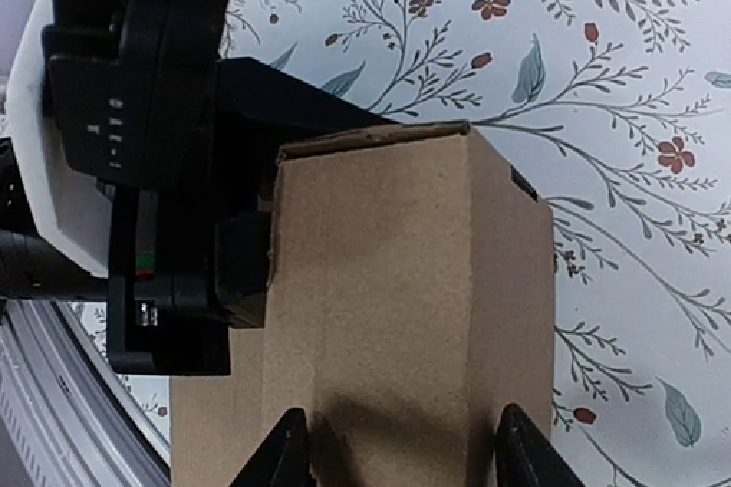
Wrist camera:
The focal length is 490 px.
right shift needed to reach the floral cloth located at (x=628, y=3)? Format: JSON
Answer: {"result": true}
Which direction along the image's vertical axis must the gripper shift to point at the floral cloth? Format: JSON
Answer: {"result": "up"}
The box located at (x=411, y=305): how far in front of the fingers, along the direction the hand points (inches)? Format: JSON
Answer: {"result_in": 0.5}
